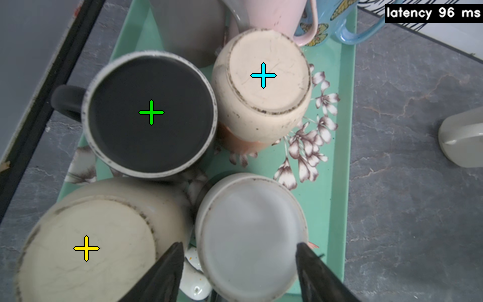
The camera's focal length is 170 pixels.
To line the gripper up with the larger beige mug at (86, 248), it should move 3 inches left and 0 inches up.
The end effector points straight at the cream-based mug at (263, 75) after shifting 1 inch right and 3 inches up.
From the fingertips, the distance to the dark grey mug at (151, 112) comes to 4 inches.
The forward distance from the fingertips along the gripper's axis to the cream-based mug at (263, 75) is 3 inches.
